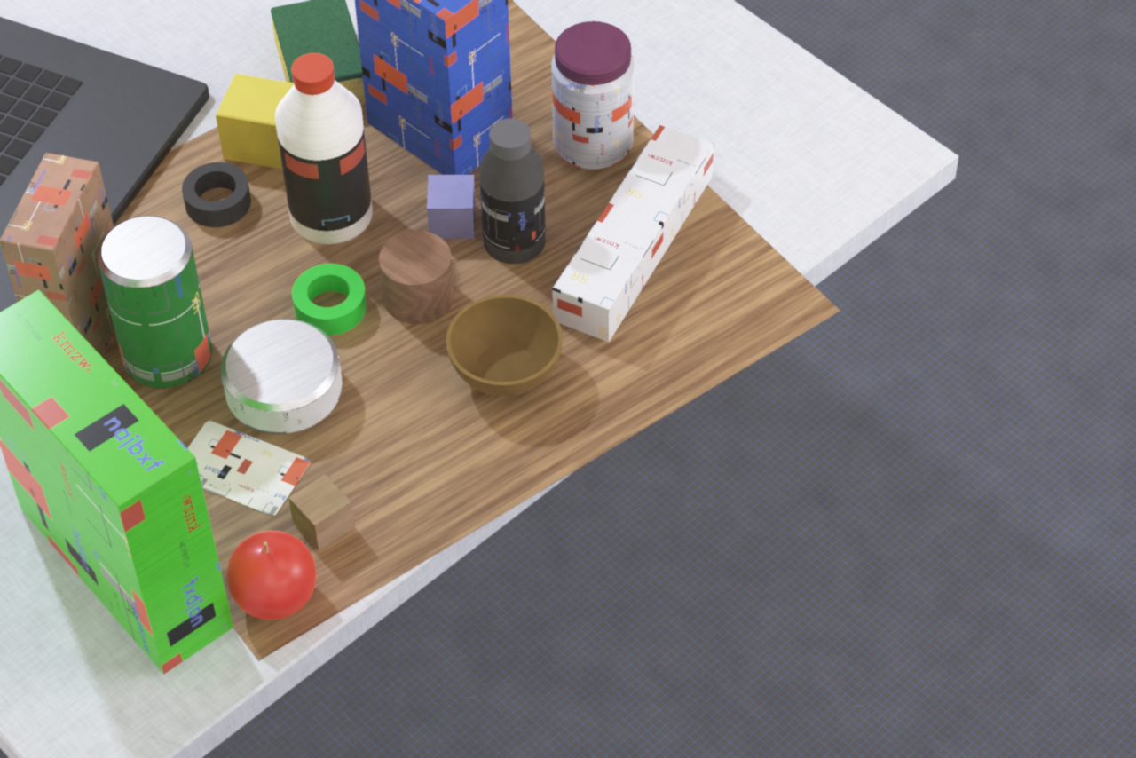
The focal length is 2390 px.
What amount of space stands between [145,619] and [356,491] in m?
0.201

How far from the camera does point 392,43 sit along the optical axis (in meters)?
1.803

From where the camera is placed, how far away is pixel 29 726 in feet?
5.154

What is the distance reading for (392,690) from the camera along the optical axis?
2.437 m

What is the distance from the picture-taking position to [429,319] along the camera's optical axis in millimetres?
1777

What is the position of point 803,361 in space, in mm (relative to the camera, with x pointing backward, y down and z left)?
(-2698, -20, -266)

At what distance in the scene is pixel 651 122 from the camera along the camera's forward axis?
75.06 inches

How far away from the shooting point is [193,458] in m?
1.462

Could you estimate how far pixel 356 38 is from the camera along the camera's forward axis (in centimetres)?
191.5

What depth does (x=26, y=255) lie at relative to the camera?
5.382 feet

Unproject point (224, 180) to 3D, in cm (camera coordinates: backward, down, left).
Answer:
(-185.9, -15.5, 26.8)

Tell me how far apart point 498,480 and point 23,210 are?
1.246 feet

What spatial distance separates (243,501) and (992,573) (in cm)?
108.4

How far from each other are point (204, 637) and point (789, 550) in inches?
41.57

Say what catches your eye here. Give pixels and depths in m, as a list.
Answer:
- bottle (512, 194): 1.754 m
- cube (451, 206): 1.805 m

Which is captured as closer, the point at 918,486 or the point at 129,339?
the point at 129,339

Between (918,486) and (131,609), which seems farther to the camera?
(918,486)

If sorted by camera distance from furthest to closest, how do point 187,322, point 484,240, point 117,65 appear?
1. point 117,65
2. point 484,240
3. point 187,322
